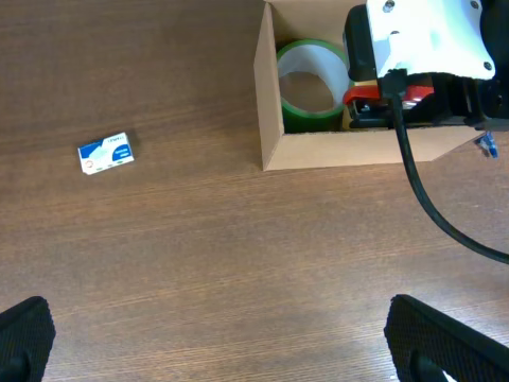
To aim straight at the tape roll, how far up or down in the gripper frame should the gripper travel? up by 4.0 cm
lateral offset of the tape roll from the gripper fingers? right by 9.2 cm
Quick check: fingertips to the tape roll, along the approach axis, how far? 32.9 cm
